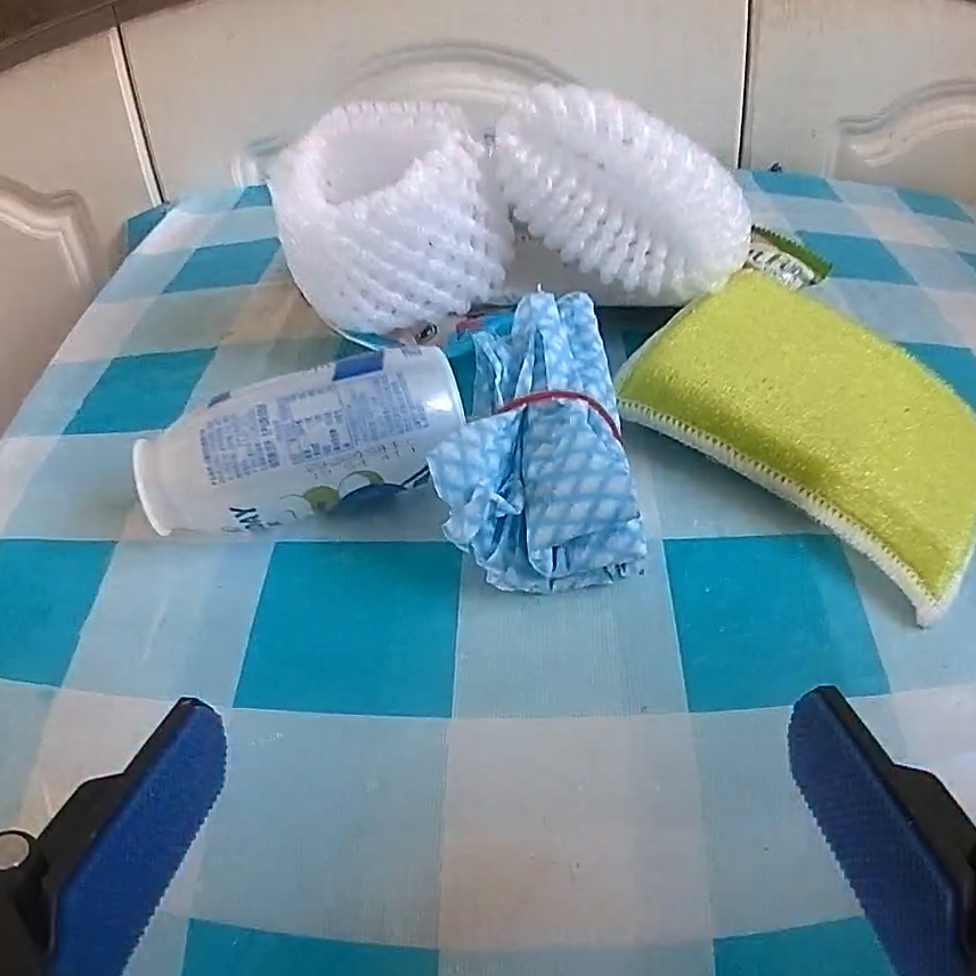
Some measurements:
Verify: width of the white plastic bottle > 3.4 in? no
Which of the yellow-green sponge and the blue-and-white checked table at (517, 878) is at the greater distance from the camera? the yellow-green sponge
